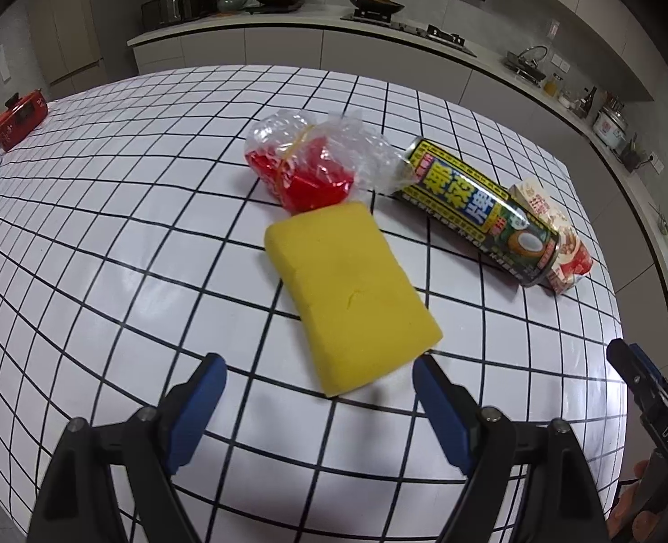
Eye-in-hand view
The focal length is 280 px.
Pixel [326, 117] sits 264 millimeters from the camera.
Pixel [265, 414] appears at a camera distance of 123 millimeters.
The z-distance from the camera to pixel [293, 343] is 144 millimeters.
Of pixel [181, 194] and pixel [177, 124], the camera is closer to pixel [181, 194].
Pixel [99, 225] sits 164 millimeters from the camera.
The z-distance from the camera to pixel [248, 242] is 172 millimeters.
